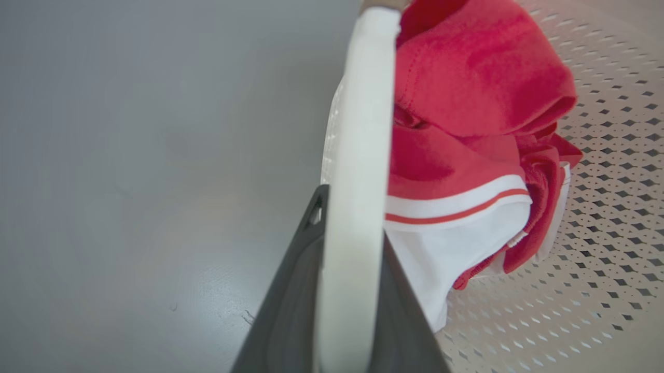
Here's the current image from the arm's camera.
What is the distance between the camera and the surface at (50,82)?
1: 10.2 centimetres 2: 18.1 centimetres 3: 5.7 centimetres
2
